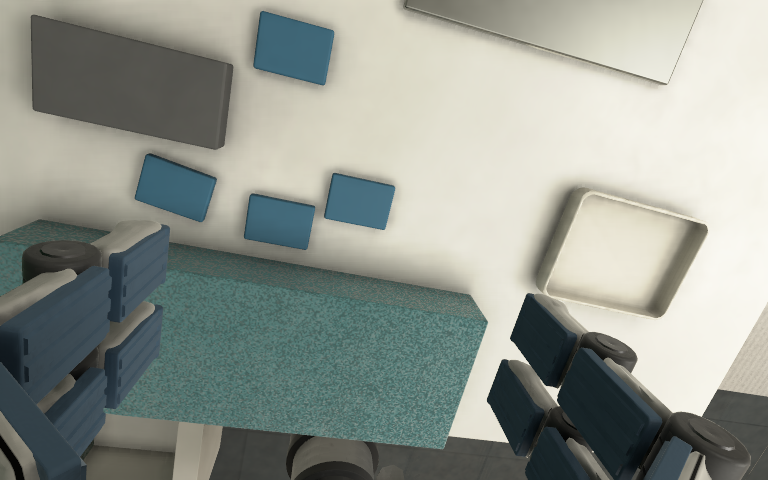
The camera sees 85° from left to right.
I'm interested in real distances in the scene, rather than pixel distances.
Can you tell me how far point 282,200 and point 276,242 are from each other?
35 millimetres

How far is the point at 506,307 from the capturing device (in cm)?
39.5

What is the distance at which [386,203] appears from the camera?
1.119 feet

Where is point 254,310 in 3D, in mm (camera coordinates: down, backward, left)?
(53, -315, 97)

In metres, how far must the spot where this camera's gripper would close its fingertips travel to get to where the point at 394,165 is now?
0.214

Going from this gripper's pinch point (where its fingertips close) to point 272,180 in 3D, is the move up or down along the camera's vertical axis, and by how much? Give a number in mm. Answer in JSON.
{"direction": "up", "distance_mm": 76}

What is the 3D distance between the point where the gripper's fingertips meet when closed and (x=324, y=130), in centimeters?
21.4

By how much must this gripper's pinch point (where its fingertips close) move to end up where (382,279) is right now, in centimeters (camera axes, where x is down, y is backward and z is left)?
(0.6, -22.4, -1.2)

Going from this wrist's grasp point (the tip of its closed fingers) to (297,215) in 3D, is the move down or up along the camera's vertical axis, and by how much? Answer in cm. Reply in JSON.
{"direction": "up", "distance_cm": 4.8}

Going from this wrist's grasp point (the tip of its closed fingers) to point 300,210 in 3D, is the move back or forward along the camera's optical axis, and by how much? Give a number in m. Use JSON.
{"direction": "forward", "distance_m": 0.189}

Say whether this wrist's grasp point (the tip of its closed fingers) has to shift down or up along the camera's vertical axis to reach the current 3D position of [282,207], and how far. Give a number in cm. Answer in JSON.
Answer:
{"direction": "up", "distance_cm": 5.5}

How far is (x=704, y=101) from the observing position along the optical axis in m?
0.349

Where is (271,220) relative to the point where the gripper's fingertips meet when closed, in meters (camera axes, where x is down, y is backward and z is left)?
(-0.044, -0.190, 0.077)

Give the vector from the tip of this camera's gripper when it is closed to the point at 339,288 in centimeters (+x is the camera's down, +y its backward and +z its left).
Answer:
(1.0, -18.6, 2.2)

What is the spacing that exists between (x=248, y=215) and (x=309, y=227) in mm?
49

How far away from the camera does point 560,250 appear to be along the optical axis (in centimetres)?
35.9

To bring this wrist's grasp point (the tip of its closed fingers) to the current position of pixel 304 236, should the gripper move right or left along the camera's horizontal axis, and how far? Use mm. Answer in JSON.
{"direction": "left", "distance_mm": 52}

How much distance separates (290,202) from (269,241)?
0.122 ft

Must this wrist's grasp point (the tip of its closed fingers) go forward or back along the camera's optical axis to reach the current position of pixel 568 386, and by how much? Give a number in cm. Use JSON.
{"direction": "back", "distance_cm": 2.7}

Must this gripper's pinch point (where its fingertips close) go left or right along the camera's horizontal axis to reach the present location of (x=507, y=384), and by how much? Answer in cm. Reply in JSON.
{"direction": "right", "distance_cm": 5.7}
